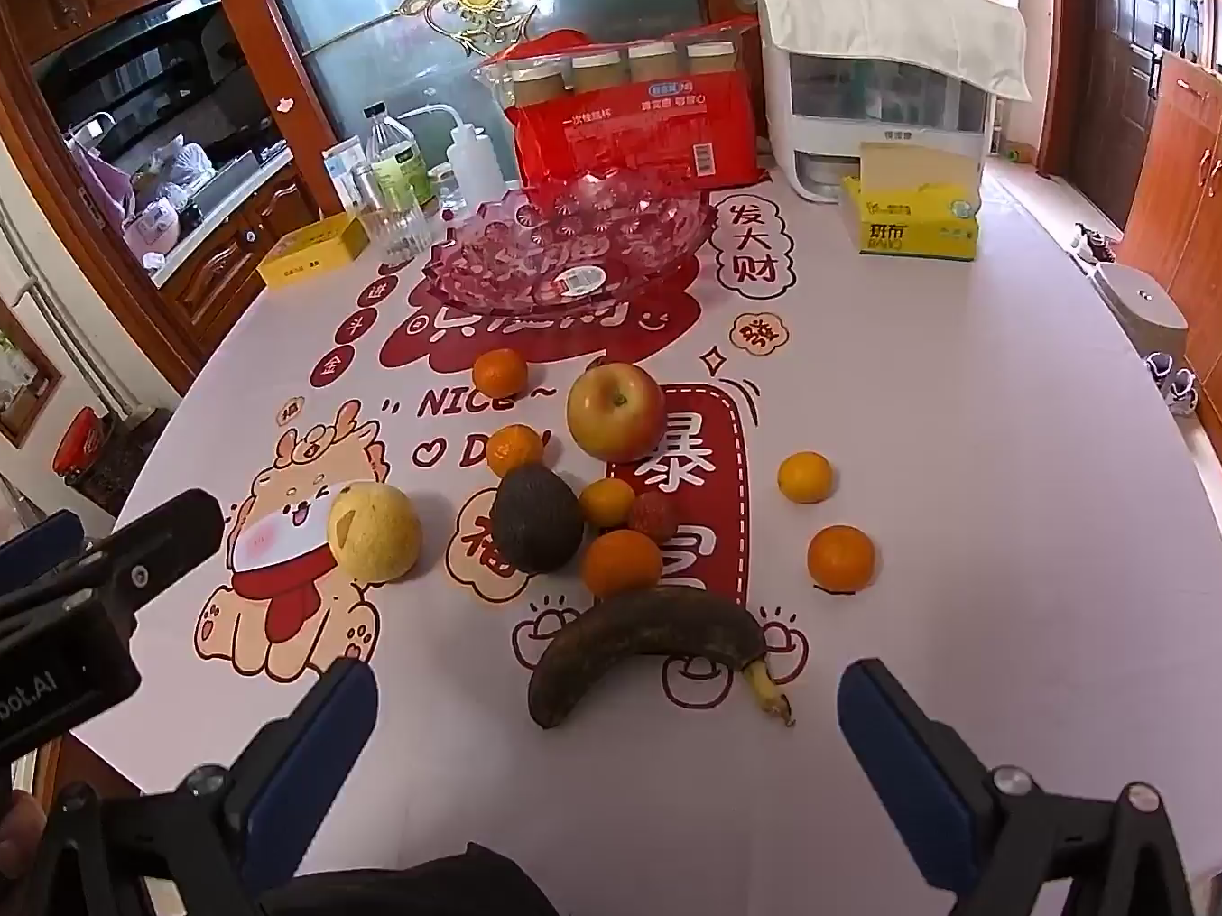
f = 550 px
The true width of the apple near (617, 403) is 2.5 inches.
Measured from the camera, the apple near (617, 403) is 13.8 inches away.
The range from the camera to the red package near (688, 126) is 20.4 inches.
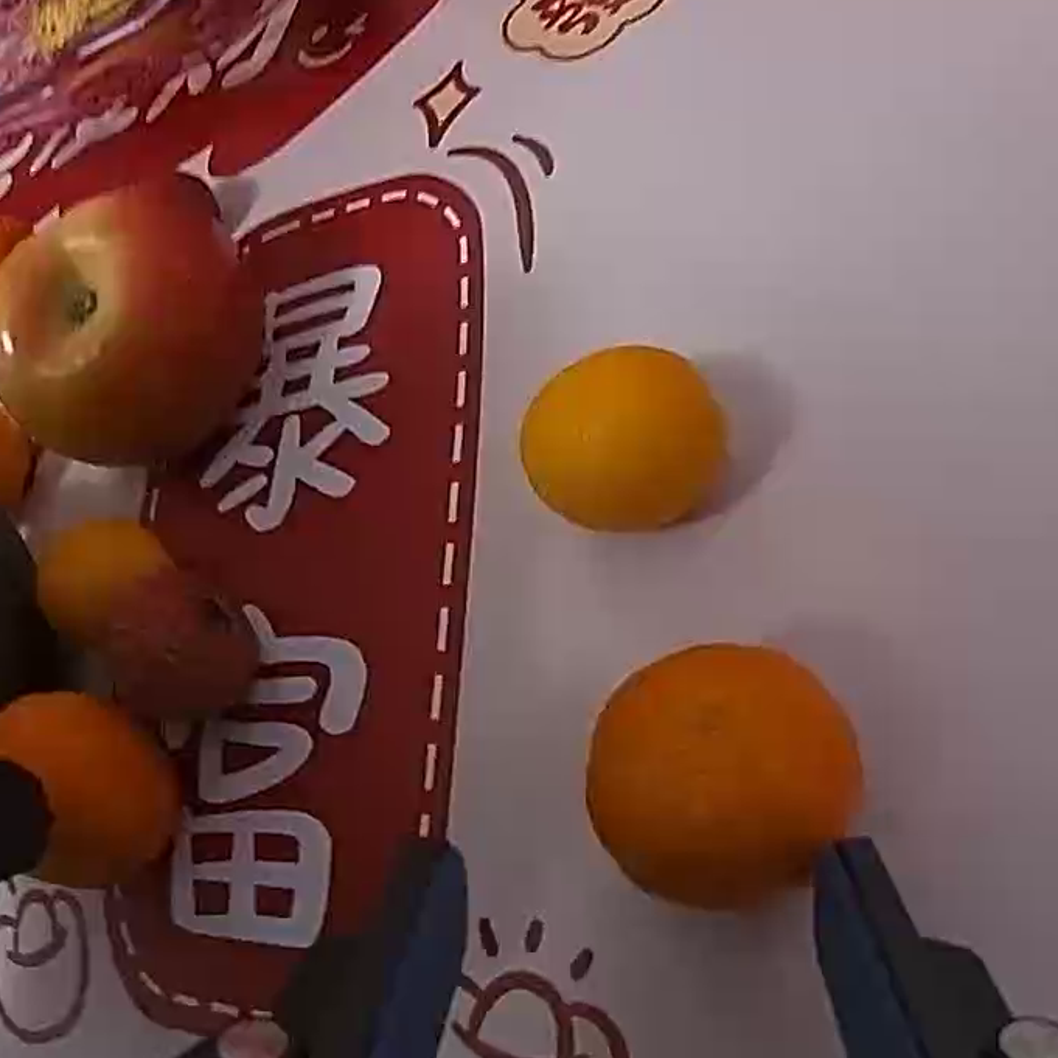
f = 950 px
The true width of the orange near (726, 762) is 1.5 inches.
Measured from the camera, the apple near (121, 327) is 6.8 inches away.
The range from the camera to the orange near (726, 762) is 5.0 inches.
